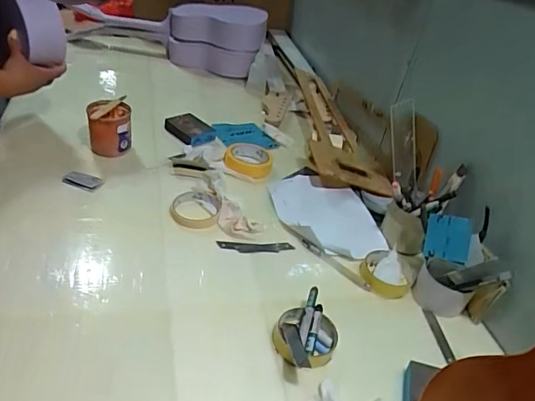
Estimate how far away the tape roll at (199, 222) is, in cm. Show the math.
Edge pixels: (169, 209), (220, 209)
True size ≈ 8.8 cm
Size in pixels = 220 - 169 = 51 px
Focal length ≈ 460 px
Depth = focal length · true size / size in pixels = 460 · 8.8 / 51 = 79.4 cm
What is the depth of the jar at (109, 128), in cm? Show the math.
Edge pixels: (108, 100), (108, 157)
True size ≈ 11.3 cm
Size in pixels = 157 - 100 = 57 px
Depth = focal length · true size / size in pixels = 460 · 11.3 / 57 = 91.2 cm
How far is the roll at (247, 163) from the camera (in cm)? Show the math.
Edge pixels: (223, 161), (272, 161)
True size ≈ 10.1 cm
Size in pixels = 272 - 223 = 49 px
Depth = focal length · true size / size in pixels = 460 · 10.1 / 49 = 94.8 cm
